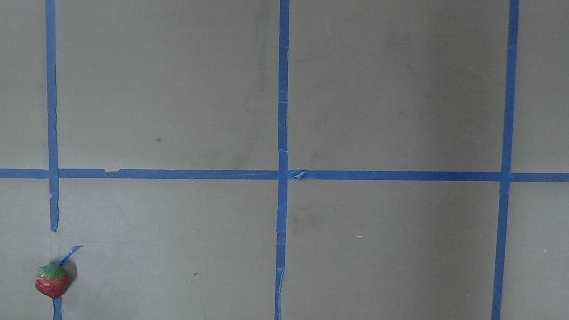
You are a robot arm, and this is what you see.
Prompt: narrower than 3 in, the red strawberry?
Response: yes

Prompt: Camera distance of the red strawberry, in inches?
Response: 18.9 in

